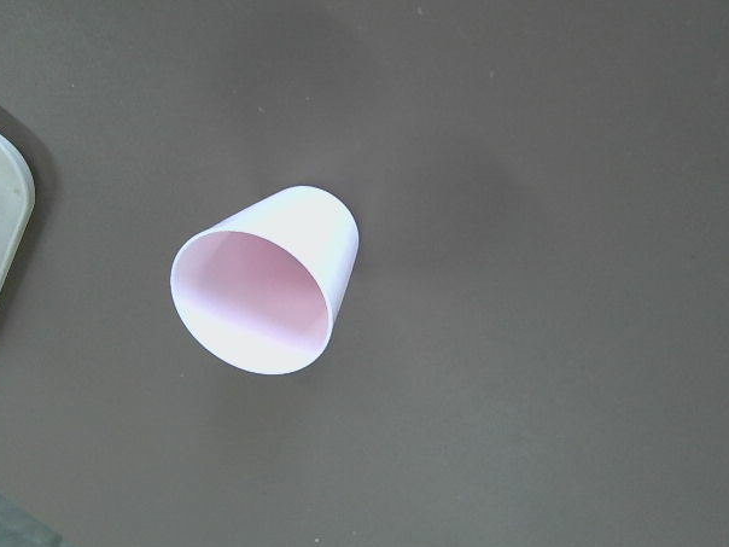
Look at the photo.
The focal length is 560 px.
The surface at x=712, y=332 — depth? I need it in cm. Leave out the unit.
28.5
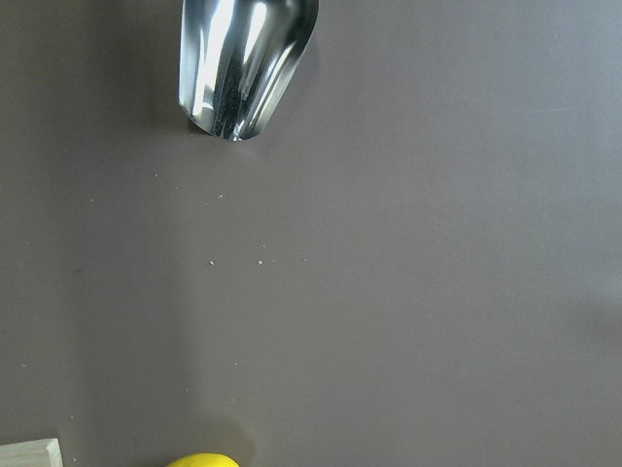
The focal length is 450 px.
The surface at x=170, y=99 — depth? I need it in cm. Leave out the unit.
36.1
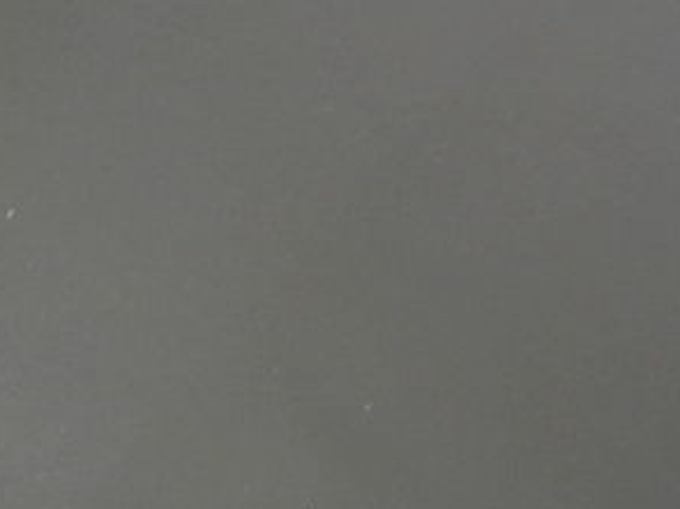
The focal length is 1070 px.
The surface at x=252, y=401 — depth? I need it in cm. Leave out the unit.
31.4
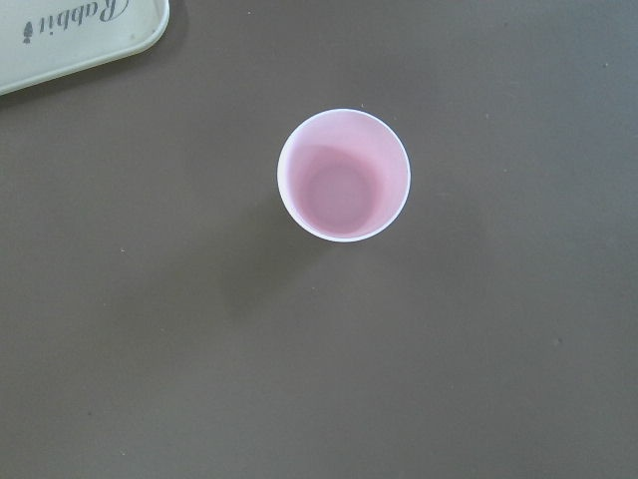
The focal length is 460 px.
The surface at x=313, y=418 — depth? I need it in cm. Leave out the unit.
33.7
